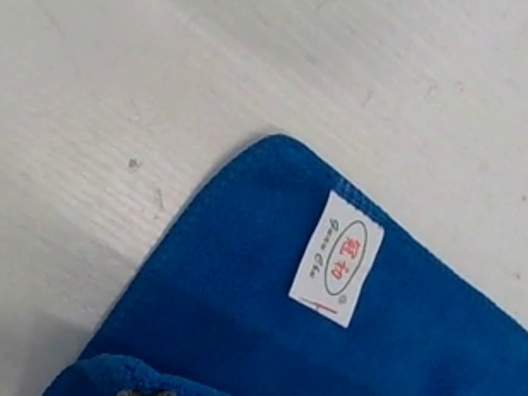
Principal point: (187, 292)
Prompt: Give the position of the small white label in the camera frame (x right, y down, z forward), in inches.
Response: (2.0, -0.6, 8.5)

